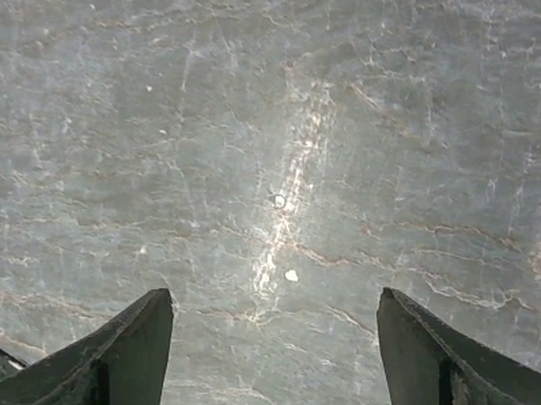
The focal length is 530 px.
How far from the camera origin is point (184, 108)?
30.6 cm

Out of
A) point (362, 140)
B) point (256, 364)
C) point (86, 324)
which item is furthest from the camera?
point (86, 324)

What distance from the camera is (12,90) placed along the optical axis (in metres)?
0.357

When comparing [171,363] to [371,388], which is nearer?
[371,388]

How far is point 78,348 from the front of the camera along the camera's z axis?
0.332ft

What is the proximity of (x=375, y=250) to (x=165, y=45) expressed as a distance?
0.164 meters

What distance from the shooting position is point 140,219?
1.069 feet

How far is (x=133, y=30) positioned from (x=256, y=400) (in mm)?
227

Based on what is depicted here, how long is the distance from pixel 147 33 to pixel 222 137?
76 millimetres

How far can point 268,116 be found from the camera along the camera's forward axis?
28.6cm

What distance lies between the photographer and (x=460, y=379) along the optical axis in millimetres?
83

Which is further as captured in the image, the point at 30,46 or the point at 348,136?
the point at 30,46

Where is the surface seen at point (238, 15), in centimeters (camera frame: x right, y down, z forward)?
(-1.7, -9.8, 28.7)

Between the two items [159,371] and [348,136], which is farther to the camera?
[348,136]

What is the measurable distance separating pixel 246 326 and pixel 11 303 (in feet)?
0.618

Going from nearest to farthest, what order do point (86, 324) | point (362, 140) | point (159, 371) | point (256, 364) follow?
point (159, 371), point (362, 140), point (256, 364), point (86, 324)

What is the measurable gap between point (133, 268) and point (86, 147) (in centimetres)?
8.2

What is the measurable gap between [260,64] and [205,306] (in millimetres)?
141

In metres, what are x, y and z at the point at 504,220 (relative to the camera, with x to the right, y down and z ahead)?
(0.109, 0.009, 0.243)

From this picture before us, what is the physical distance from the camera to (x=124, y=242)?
33.3cm

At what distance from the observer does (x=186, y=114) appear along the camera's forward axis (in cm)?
30.6

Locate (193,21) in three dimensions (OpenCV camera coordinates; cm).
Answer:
(-4.2, -9.9, 29.9)

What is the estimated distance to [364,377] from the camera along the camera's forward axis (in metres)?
0.277
